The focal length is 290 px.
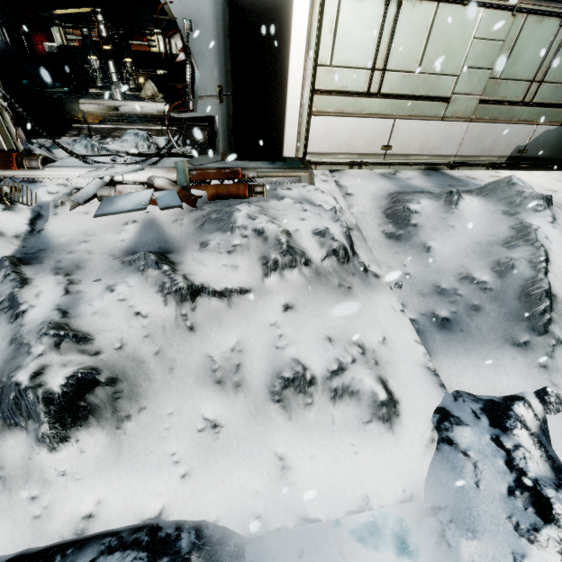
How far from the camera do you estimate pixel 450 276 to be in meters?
4.19

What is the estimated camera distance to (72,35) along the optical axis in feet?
34.1

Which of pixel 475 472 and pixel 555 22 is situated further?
pixel 555 22

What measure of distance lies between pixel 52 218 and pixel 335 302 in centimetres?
433

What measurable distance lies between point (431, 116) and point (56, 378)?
759 centimetres

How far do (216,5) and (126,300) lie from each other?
4.65m

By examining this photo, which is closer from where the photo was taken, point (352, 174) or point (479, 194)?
point (479, 194)

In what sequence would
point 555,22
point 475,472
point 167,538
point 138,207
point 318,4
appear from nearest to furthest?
point 167,538, point 475,472, point 138,207, point 318,4, point 555,22

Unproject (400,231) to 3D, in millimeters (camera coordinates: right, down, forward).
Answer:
(2024, -850, 4917)

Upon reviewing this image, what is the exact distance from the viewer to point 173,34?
418cm

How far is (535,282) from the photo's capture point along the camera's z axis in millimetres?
3785

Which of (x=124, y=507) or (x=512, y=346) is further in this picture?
(x=512, y=346)

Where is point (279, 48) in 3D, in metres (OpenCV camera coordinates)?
(-0.03, -4.07, 5.06)

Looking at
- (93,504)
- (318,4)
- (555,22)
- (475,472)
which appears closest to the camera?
(93,504)

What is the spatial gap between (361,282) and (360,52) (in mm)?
4296

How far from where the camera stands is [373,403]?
2.87m

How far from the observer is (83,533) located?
2.18 meters

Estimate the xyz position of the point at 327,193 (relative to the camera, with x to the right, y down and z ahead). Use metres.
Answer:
(0.90, -1.70, 5.60)

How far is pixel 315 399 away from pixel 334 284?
1.48 meters

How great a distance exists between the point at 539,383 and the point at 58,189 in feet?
24.0

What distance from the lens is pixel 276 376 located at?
286 cm

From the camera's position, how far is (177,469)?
2438 mm

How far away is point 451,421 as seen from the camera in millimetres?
2939
